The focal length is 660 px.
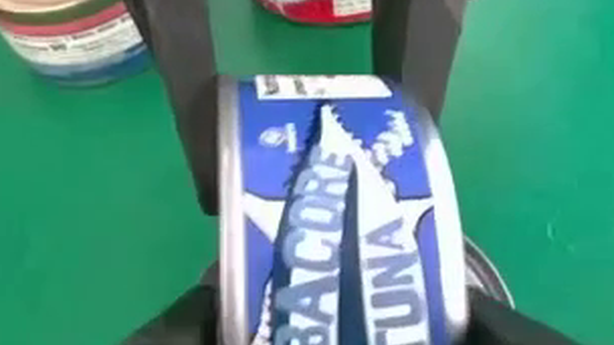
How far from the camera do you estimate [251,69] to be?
0.27 metres

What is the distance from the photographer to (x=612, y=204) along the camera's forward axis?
213mm

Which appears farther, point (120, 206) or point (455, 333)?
point (120, 206)

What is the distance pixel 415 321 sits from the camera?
9.2cm

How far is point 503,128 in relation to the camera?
237 mm

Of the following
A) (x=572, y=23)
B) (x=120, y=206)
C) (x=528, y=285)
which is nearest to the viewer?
(x=528, y=285)

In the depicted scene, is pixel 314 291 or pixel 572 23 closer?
pixel 314 291

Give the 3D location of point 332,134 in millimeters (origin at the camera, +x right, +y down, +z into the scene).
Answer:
(4, -6, 100)

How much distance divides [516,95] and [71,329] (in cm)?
17.6

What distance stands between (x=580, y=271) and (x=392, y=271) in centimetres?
13.0

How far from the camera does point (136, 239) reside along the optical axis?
0.740ft

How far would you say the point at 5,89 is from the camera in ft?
0.92

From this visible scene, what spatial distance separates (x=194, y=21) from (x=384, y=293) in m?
0.06

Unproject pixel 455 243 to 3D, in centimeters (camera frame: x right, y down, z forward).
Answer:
(2.2, 1.0, 9.7)

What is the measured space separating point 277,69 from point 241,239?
0.18m

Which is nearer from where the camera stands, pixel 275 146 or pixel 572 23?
pixel 275 146

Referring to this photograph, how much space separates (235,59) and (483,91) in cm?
10.0

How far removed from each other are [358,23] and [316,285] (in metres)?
0.20

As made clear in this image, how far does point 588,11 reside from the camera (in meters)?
0.27

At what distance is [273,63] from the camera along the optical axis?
269 millimetres

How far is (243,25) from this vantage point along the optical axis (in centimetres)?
28.5

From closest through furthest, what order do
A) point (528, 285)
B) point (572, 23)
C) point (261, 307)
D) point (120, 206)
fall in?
point (261, 307) → point (528, 285) → point (120, 206) → point (572, 23)

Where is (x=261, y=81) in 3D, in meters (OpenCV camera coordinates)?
(-0.008, -0.015, 0.112)
